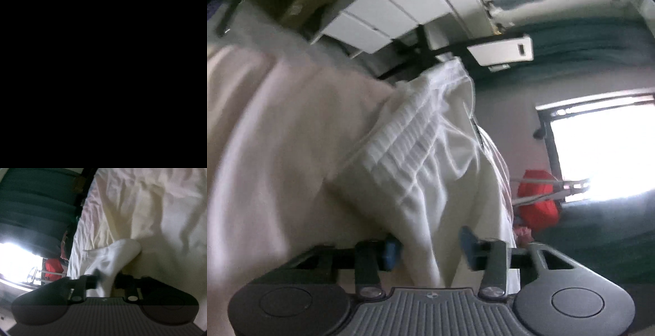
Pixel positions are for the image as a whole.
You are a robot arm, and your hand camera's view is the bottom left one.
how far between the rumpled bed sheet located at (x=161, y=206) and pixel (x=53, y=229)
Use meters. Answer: 1.601 m
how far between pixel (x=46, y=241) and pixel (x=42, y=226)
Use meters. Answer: 0.267 m
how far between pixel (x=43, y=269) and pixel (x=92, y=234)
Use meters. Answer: 1.234 m
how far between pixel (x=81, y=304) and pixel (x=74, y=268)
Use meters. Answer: 0.413 m
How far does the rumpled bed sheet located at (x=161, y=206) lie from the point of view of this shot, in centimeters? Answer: 13.3 cm
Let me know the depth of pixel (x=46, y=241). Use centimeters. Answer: 136.7 cm
